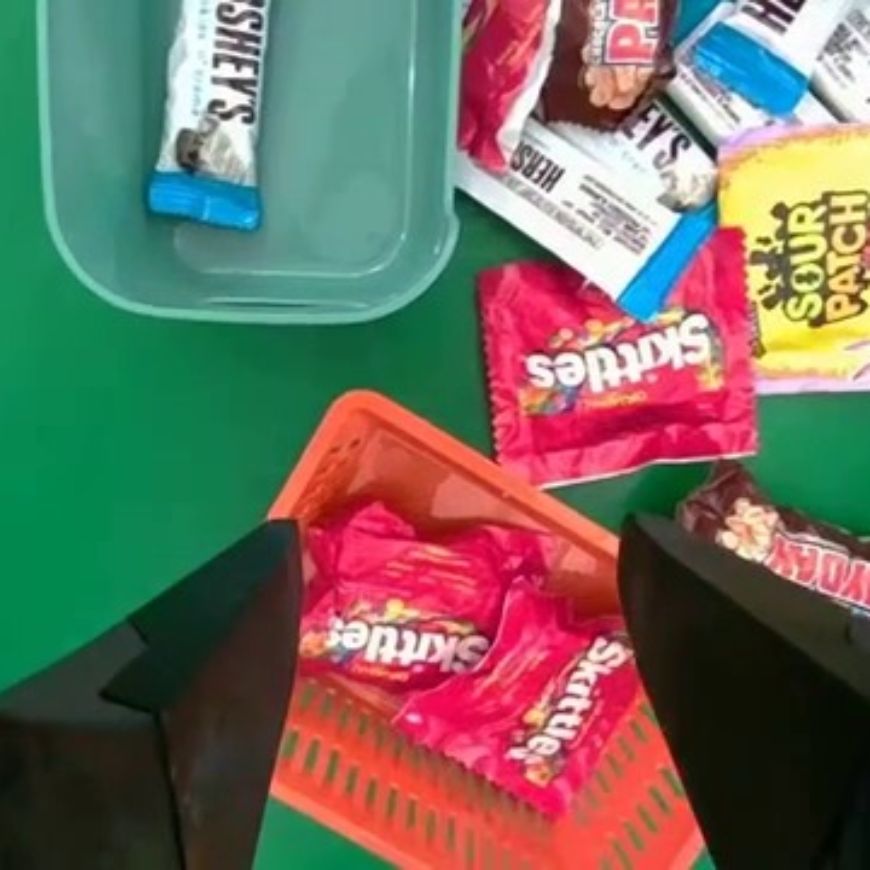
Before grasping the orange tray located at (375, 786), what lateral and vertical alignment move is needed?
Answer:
Left: 1.2 cm; down: 13.1 cm
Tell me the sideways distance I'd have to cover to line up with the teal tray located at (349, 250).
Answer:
Left: 2.0 cm
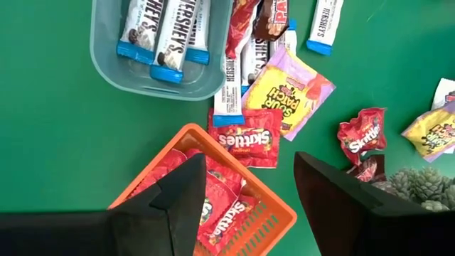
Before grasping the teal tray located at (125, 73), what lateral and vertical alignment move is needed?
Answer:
Left: 10.2 cm; up: 2.8 cm
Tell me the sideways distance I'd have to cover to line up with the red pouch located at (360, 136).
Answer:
Right: 15.5 cm
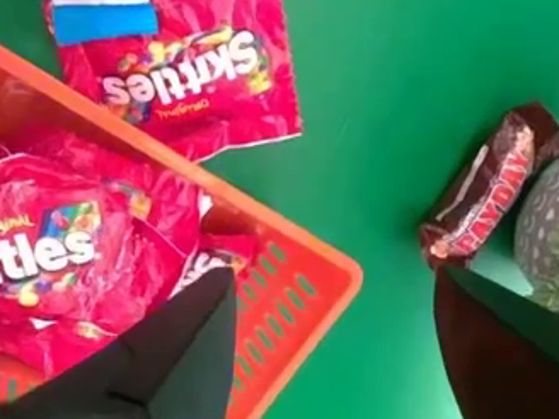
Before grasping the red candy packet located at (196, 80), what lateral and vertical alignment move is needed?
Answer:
Left: 4.0 cm; up: 2.8 cm
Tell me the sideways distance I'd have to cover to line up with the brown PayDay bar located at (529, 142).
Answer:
Right: 10.9 cm
